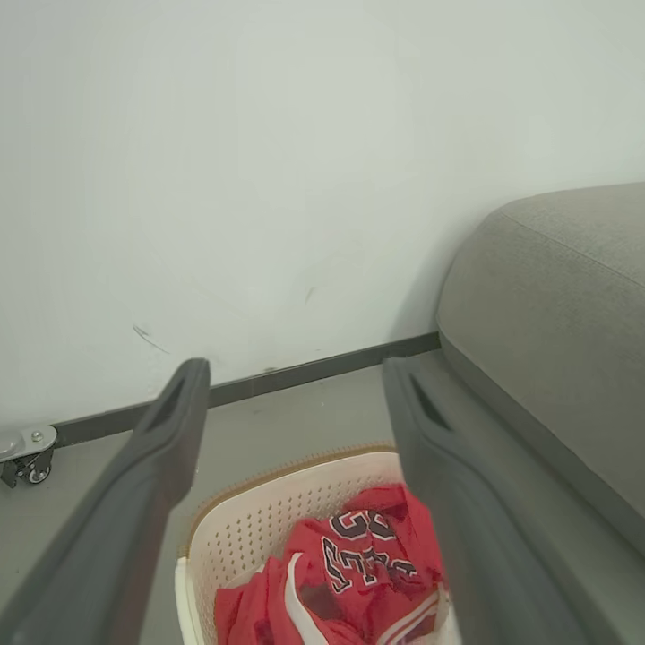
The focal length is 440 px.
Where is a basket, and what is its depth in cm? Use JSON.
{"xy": [270, 511], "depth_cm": 47.2}
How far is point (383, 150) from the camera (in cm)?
59.1
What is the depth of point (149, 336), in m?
0.608
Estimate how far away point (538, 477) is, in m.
0.642
